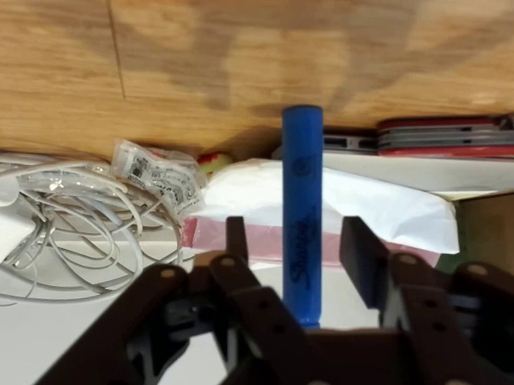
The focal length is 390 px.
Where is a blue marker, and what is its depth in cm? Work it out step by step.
Position in the image: (302, 116)
Edge pixels: (282, 216), (321, 216)
Span in pixels = 321 - 282 = 39 px
Physical span ≈ 1.6 cm
Distance = focal length * physical span / span in pixels = 390 * 1.6 / 39 = 16.0 cm
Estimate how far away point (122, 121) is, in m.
0.19
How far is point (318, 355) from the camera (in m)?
0.08
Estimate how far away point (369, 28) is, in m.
0.11
